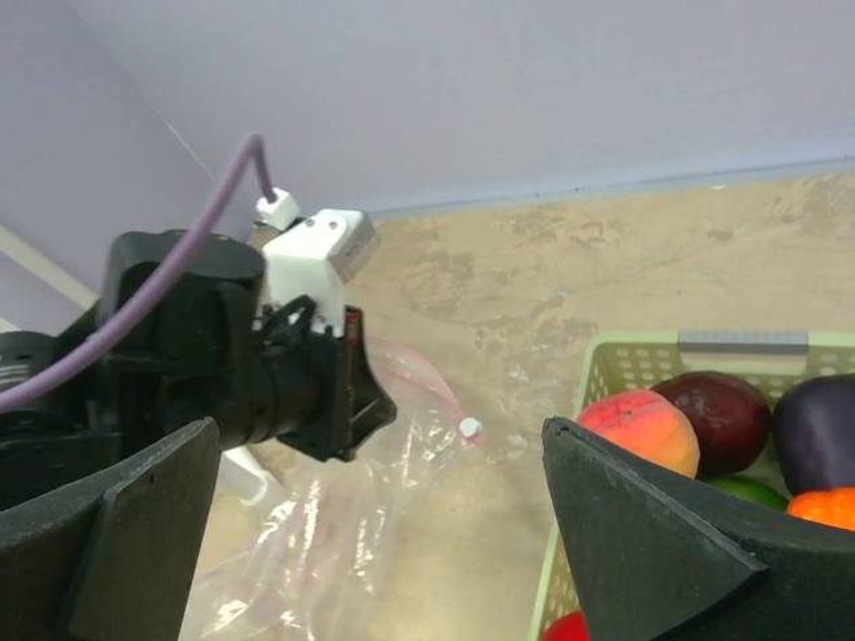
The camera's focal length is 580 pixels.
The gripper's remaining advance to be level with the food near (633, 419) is thirteen centimetres.
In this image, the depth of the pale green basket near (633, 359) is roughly forty-six centimetres.
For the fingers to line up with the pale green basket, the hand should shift twenty centimetres right.
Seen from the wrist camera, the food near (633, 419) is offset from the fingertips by sixteen centimetres right.
